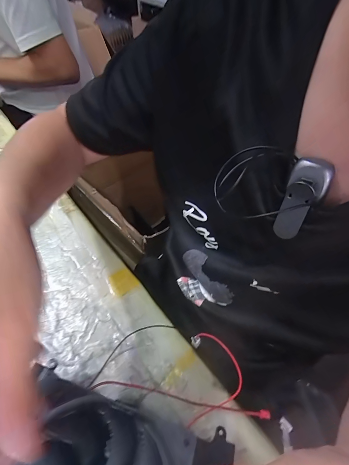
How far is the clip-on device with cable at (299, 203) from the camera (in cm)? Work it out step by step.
Edge pixels: (318, 158), (287, 239)
Physical size ≈ 5.9 cm
Size in pixels = √((318 − 287)² + (239 − 158)²) = 87 px
Focal length ≈ 240 px
Depth = focal length × physical size / size in pixels = 240 × 5.9 / 87 = 16.3 cm
